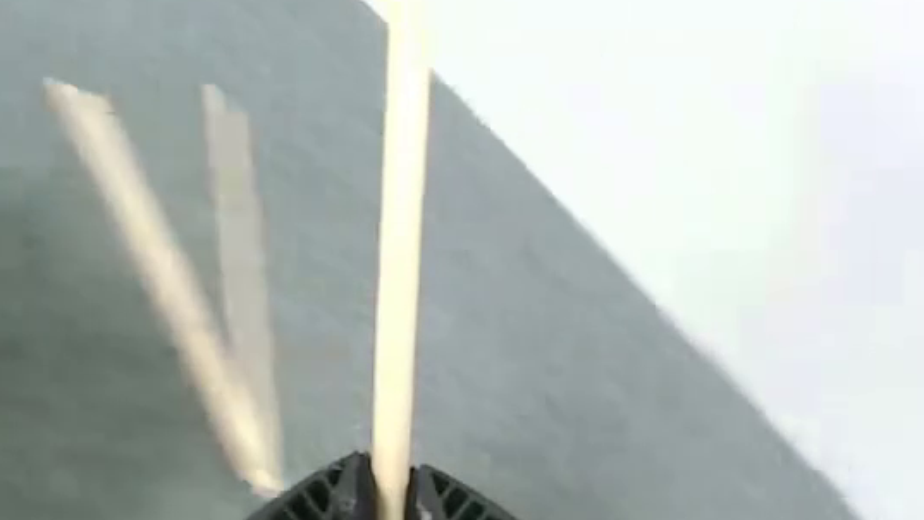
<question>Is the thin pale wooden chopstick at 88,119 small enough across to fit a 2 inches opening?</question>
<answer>yep</answer>
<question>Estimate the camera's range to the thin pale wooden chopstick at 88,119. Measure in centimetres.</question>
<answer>roughly 37.3 centimetres</answer>
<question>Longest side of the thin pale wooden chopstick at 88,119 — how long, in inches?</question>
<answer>roughly 7.9 inches</answer>
